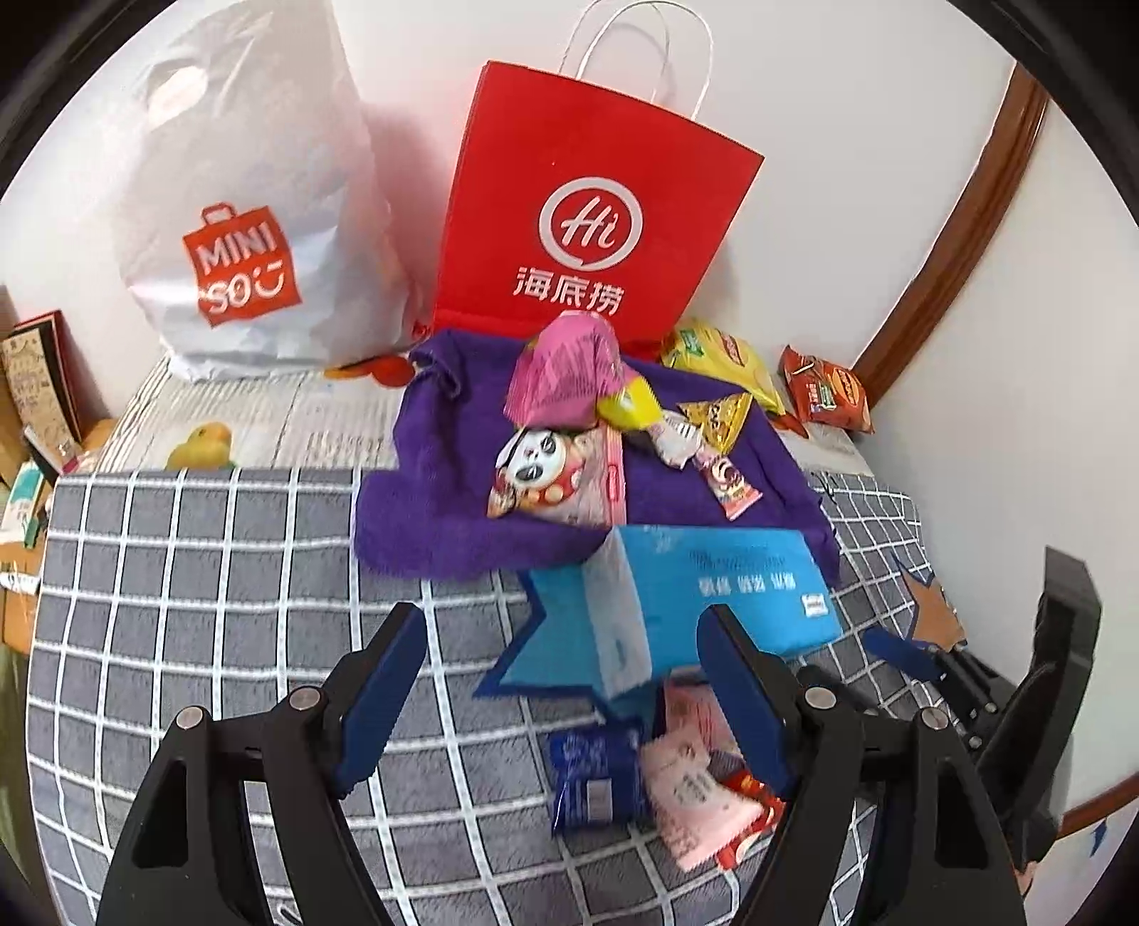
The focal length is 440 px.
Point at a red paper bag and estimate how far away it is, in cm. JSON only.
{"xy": [591, 197], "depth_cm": 28.1}
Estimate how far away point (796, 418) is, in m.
0.538
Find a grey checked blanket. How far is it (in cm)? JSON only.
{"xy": [223, 592], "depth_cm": 18.9}
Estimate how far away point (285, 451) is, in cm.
26.5
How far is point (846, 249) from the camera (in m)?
0.436
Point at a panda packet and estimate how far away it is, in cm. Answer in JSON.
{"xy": [559, 477], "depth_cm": 25.7}
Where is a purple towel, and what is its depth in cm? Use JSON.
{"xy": [421, 518], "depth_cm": 22.4}
